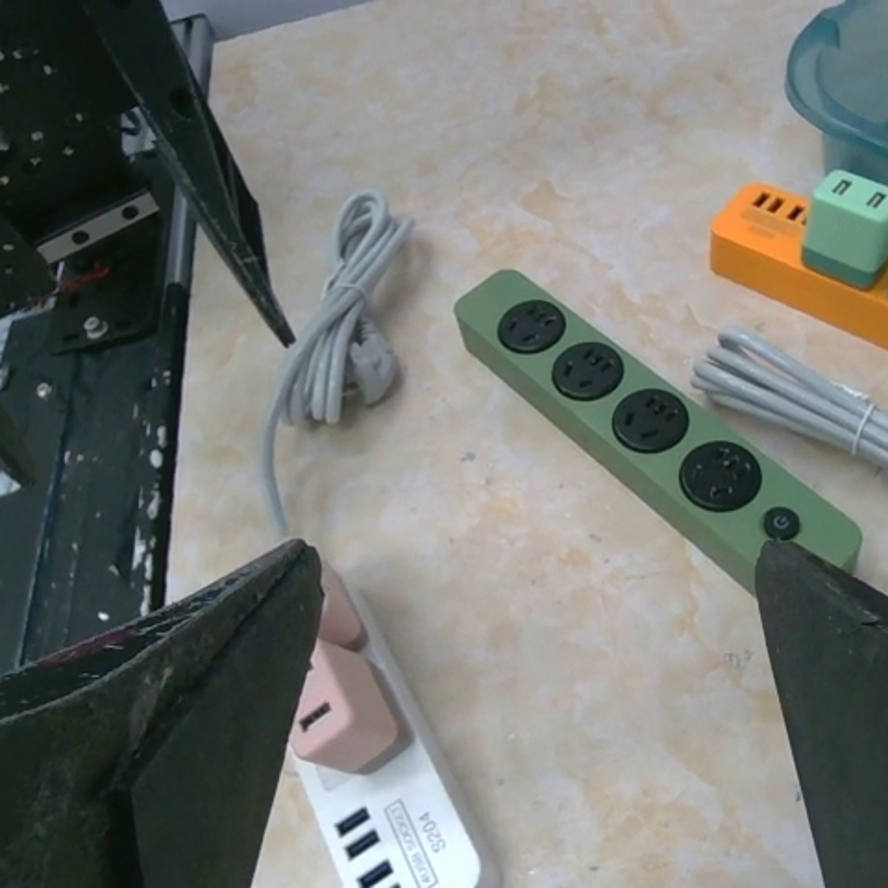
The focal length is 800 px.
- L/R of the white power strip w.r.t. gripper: left
